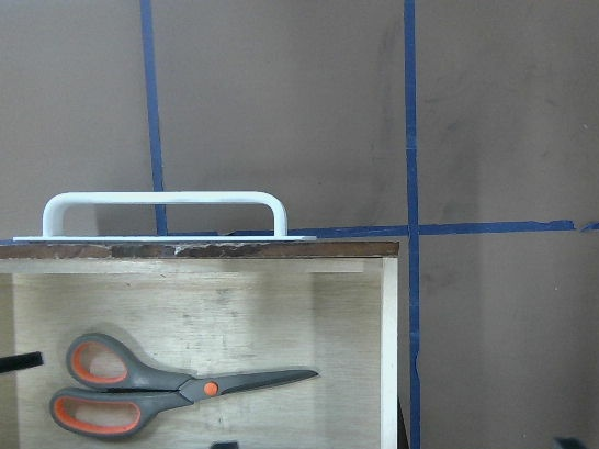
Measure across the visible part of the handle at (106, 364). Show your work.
Physical size ≈ 7.5 cm
Endpoints: (69, 346), (158, 390)
Size in the image = √((158 - 69)² + (390 - 346)²) = 99 px
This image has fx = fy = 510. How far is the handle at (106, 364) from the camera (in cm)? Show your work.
Distance = focal length × physical size / size in the image = 510 × 7.5 / 99 = 38.6 cm
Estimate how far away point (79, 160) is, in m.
0.490
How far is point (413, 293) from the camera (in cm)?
50.2
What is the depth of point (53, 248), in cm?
31.9
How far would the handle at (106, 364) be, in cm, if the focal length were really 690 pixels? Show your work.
Distance = focal length × physical size / size in the image = 690 × 7.5 / 99 = 52.3 cm
